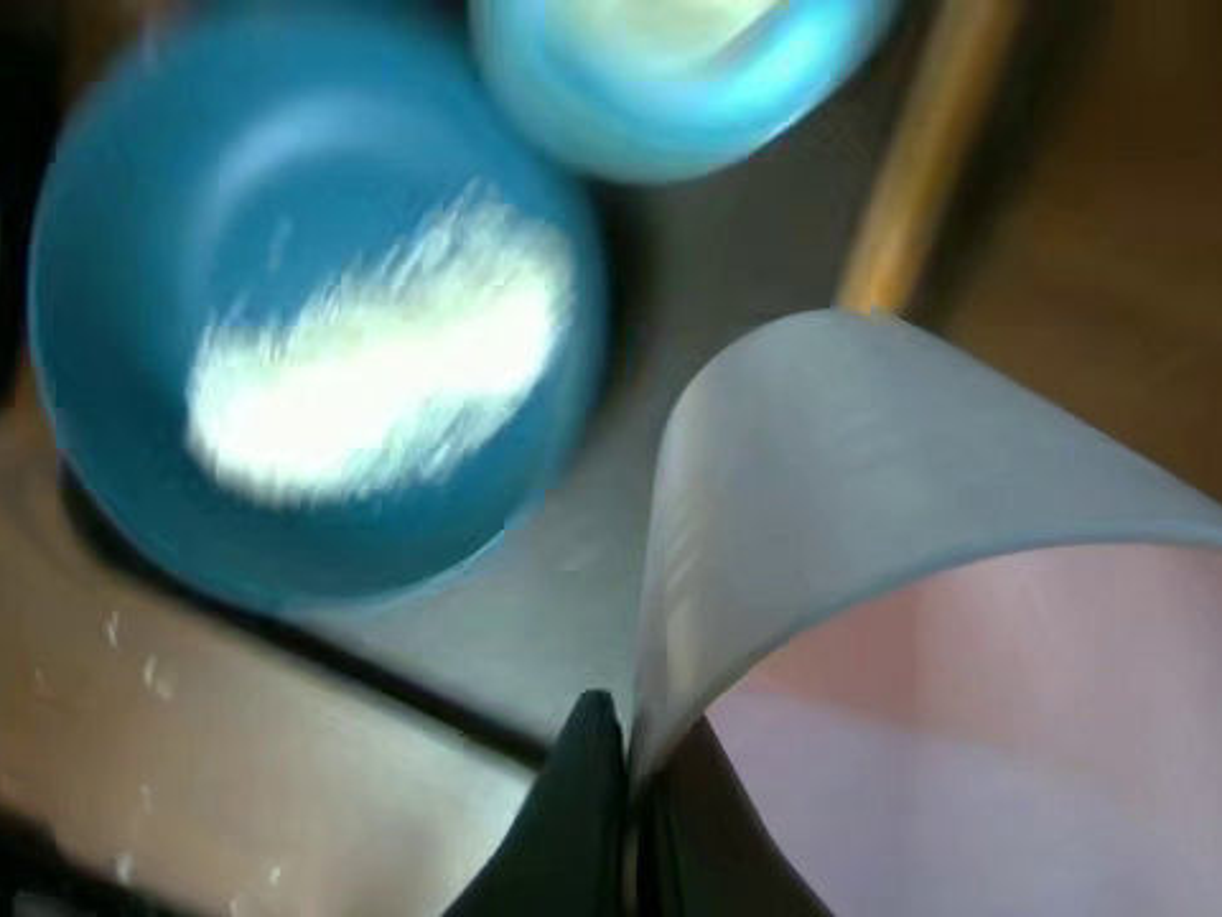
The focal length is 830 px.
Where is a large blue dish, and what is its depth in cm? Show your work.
Position in the image: (266, 143)
Edge pixels: (32, 323), (602, 301)
Span in the image = sqrt((602 - 32)^2 + (323 - 301)^2) = 570 px
True span: about 20.8 cm
Distance = focal length * true span / span in the image = 830 * 20.8 / 570 = 30.3 cm
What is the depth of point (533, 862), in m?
0.060
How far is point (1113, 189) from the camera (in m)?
0.284
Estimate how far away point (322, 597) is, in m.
0.306
